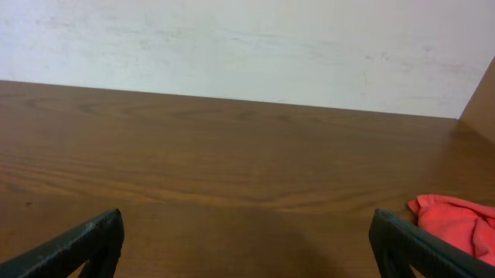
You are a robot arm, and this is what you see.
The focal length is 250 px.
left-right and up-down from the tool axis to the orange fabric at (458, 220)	right by 25.9 centimeters, down by 14.7 centimeters
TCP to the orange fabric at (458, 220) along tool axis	16.4 centimeters
